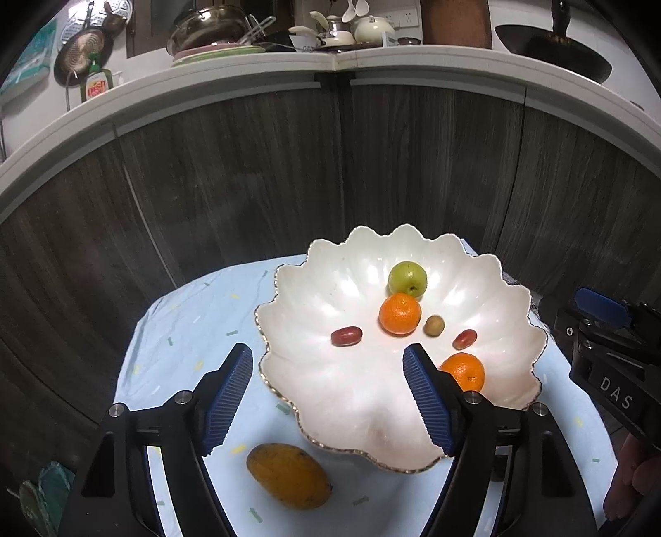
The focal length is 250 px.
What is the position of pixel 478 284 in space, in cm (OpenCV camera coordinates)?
(18.5, 0.5, 27.0)

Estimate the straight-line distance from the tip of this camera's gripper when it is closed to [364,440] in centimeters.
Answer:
10.1

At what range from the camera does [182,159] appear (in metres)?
0.32

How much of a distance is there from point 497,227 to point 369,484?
42.1 cm

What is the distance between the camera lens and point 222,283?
36.1 centimetres

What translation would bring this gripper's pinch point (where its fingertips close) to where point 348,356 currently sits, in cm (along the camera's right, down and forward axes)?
(2.2, 4.4, 12.3)

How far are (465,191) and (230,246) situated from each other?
44.3 cm

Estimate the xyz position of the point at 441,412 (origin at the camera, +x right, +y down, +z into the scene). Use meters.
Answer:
(0.039, 0.044, 0.071)

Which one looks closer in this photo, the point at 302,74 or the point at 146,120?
the point at 146,120

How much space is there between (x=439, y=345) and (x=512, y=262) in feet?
0.85

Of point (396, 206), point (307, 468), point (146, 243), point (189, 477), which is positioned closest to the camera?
point (189, 477)

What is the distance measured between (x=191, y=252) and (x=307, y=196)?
0.28 meters

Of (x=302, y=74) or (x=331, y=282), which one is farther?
(x=302, y=74)

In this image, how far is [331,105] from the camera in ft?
1.50

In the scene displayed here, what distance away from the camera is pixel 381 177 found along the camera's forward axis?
499 millimetres

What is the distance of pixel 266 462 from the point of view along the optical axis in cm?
15.7

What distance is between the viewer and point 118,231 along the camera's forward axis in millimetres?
288

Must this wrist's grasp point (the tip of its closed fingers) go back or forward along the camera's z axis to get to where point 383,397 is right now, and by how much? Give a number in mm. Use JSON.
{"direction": "forward", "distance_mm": 85}

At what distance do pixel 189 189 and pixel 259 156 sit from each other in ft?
0.46

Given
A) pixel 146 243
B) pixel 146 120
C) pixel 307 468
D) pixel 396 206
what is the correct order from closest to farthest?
pixel 307 468, pixel 146 120, pixel 146 243, pixel 396 206

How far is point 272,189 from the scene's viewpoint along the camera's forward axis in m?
0.47

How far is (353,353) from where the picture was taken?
25.5cm

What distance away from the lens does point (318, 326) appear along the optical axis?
27.9cm

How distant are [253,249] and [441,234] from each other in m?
0.38

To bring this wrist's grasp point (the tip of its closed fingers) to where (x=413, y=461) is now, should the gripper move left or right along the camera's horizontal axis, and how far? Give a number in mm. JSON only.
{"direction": "right", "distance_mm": 59}

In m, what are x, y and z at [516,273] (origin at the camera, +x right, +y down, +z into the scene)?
(0.346, -0.012, 0.367)

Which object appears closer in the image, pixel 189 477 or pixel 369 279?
pixel 189 477
